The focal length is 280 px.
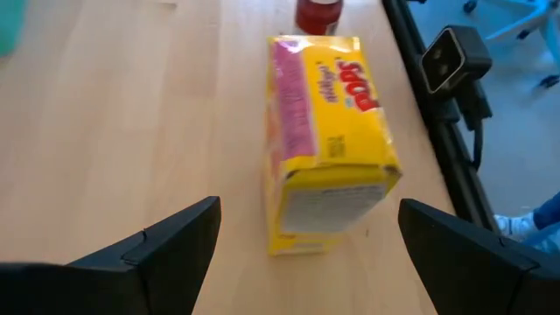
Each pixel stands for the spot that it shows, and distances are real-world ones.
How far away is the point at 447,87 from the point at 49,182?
1.064 feet

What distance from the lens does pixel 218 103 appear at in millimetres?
250

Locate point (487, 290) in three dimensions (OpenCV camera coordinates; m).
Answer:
(0.048, 0.031, 0.066)

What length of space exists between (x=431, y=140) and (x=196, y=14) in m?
0.270

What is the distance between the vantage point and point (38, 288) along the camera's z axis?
0.121 ft

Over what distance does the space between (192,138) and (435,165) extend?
0.206m

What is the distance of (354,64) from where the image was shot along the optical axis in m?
0.109

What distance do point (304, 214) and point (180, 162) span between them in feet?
0.461

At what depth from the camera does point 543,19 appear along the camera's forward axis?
59.54 inches

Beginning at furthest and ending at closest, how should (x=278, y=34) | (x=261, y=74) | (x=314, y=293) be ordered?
1. (x=278, y=34)
2. (x=261, y=74)
3. (x=314, y=293)

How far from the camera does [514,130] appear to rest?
1.323m

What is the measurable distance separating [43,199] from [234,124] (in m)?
0.149

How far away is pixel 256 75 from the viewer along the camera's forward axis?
0.878ft

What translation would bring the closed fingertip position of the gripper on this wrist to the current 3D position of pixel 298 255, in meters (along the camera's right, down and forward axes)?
(0.001, 0.047, 0.087)

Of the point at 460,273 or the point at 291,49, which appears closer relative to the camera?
the point at 460,273

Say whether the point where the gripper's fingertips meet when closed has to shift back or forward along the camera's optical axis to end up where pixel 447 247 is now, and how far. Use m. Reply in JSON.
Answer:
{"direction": "back", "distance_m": 0.030}

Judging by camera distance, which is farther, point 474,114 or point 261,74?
point 261,74

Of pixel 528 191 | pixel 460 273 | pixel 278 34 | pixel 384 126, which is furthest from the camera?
pixel 528 191

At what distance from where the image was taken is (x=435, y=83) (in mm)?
251

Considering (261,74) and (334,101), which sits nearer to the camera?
(334,101)

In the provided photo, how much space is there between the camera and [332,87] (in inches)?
4.01

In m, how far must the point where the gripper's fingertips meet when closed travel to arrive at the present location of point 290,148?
0.030

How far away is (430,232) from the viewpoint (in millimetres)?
87

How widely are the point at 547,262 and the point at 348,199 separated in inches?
2.18

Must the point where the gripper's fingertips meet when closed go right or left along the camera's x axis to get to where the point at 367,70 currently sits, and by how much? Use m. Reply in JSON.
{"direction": "right", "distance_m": 0.023}

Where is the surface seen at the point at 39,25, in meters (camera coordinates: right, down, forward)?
(-0.239, -0.132, 0.276)

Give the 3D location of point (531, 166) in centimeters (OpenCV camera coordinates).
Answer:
(109.9, 2.8, 123.7)
